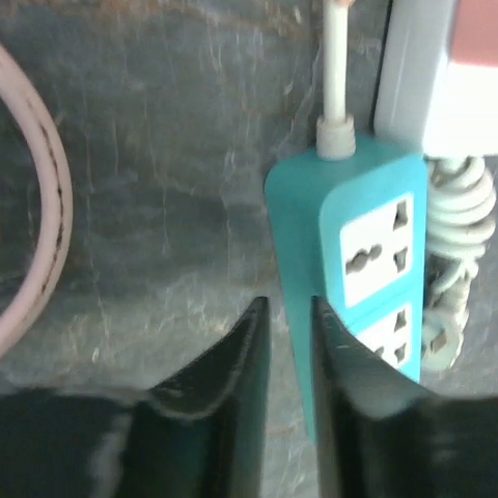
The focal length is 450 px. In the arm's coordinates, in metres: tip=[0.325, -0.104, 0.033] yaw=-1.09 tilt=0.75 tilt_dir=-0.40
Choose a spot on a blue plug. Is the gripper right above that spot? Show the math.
Blue plug: pixel (347, 204)
Where the gripper would land: (250, 277)
Offset right in the picture ≈ 0.018 m
Offset up in the picture ≈ 0.034 m
Picture right, in the arm's axes = (cos(yaw), sin(yaw)) = (cos(-1.09), sin(-1.09)) = (0.462, -0.887)
Picture up, in the arm's axes = (-sin(yaw), cos(yaw)) = (0.887, 0.462)
Move = offset right * picture right + offset up * picture up = 0.018 * (0.462, -0.887) + 0.034 * (0.887, 0.462) = (0.038, 0.000) m
Target = tip + move = (0.325, -0.104) + (0.038, 0.000) = (0.363, -0.104) m
Length of the move = sqrt(0.038^2 + 0.000^2) = 0.038 m
Lined up (within 0.02 m)? 0.038 >= 0.02, so no
